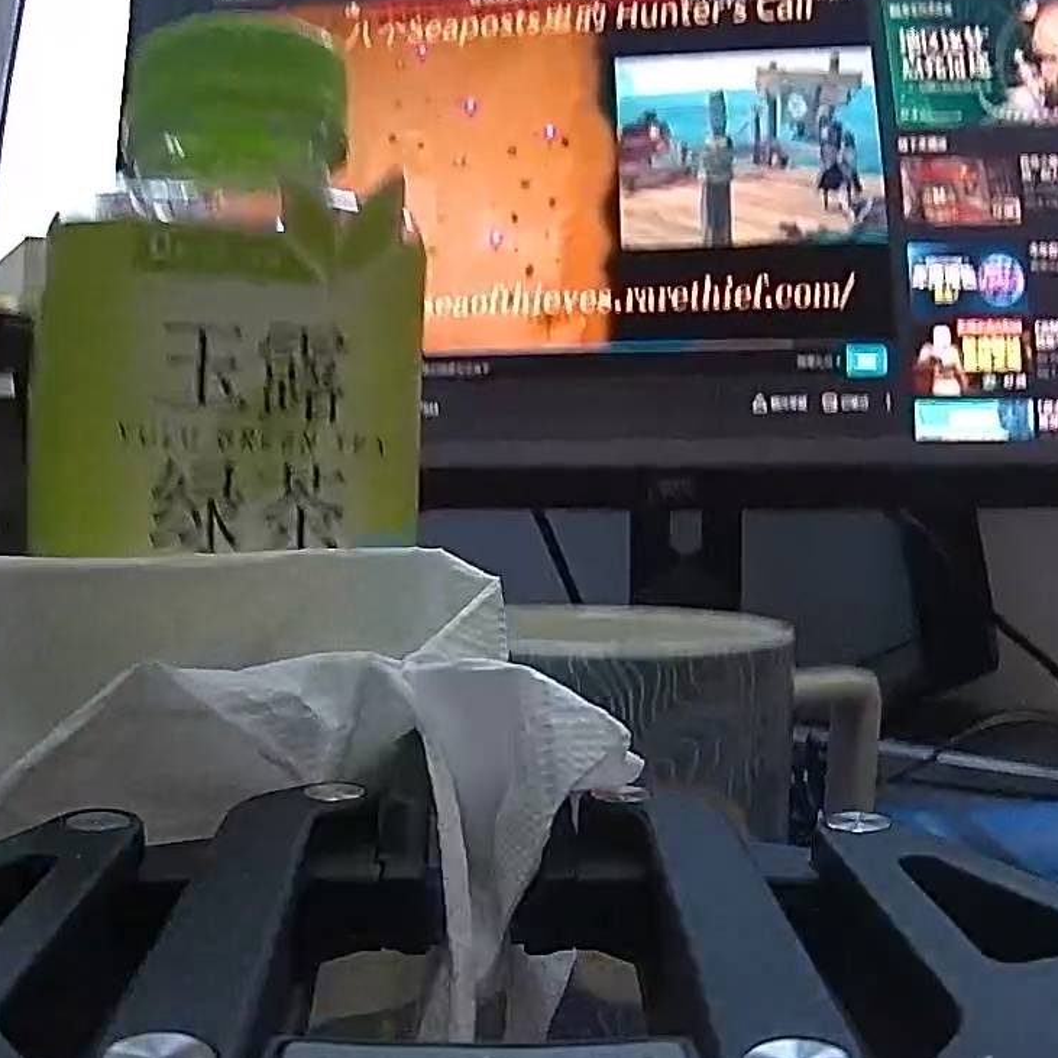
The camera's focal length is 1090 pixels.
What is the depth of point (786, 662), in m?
0.19
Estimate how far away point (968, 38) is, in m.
0.45
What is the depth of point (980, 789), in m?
0.42
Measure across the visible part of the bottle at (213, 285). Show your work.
Actual span ≈ 6.3 cm
Opposite edges: (44, 282), (422, 290)
Span in the image = √((422 − 44)² + (290 − 282)²) = 378 px
